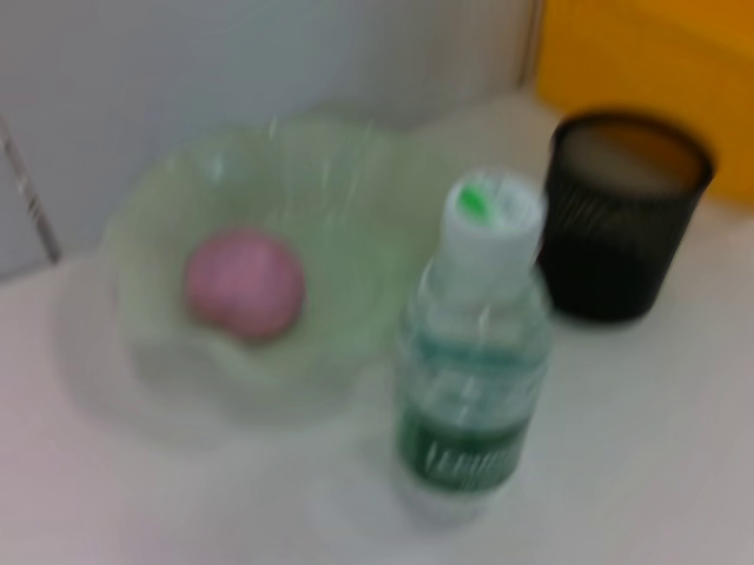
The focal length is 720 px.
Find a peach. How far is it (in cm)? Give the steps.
Pixel: (243, 283)
Edge pixels: (185, 271), (303, 297)
Span in the image = sqrt((303 - 185)**2 + (297 - 271)**2) = 121 px
Physical span ~ 6.5 cm
Depth = focal length * physical span / span in the image = 720 * 6.5 / 121 = 38.7 cm
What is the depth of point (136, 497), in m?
0.346
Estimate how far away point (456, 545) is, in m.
0.329
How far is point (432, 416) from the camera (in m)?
0.281
